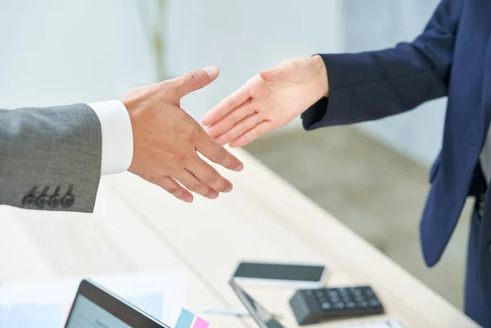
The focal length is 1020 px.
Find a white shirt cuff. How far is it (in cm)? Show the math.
Pixel: (114, 136)
Edge pixels: (110, 100), (118, 172)
Size in the image = √((118 − 110)² + (172 − 100)²) = 72 px
True size ≈ 9.0 cm
Distance = focal length × true size / size in the image = 1020 × 9.0 / 72 = 127.5 cm
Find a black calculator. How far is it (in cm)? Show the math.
Pixel: (334, 303)
Edge pixels: (290, 306), (379, 300)
Size in the image = √((379 − 290)² + (306 − 300)²) = 89 px
True size ≈ 12.5 cm
Distance = focal length × true size / size in the image = 1020 × 12.5 / 89 = 143.3 cm
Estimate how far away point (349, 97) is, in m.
1.528
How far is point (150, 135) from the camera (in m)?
1.293
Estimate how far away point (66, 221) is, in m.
1.689
